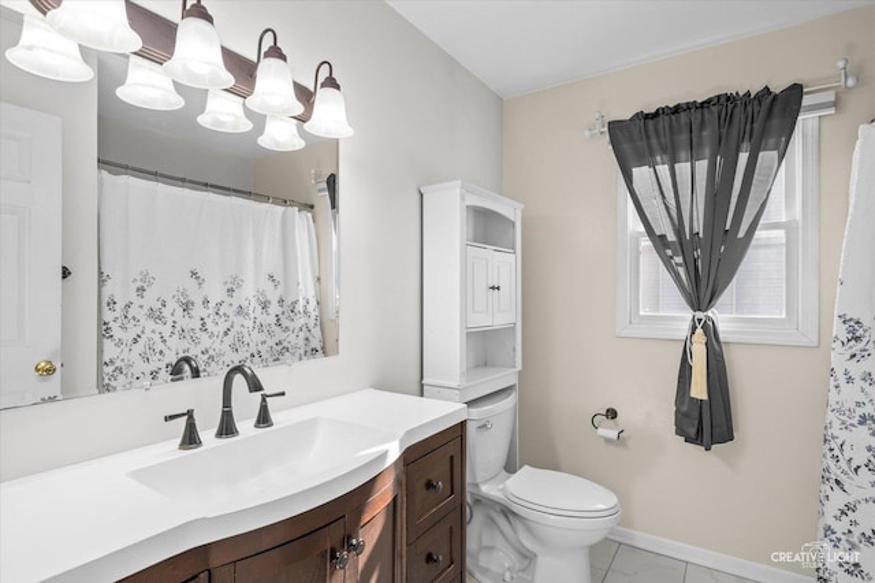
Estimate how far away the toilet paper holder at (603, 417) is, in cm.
251.6
